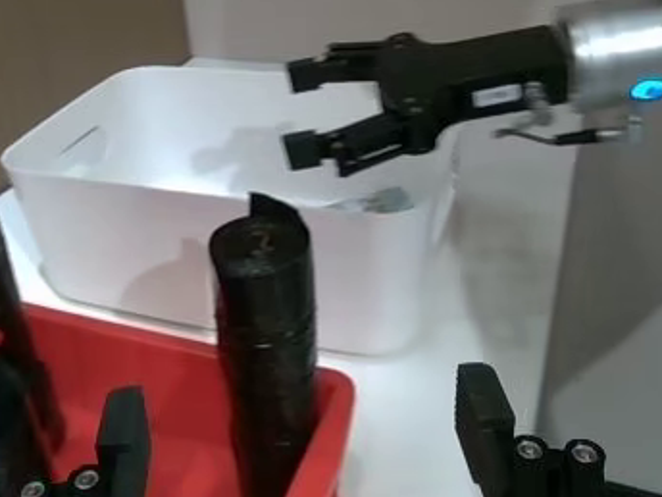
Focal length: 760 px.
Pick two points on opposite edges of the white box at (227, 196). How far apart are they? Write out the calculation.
True size ≈ 29.8 cm
Opposite edges: (2, 157), (438, 233)
Size in the image = √((438 − 2)² + (233 − 157)²) = 443 px
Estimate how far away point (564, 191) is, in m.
0.661
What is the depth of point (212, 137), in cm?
67.2
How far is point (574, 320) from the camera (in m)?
1.007
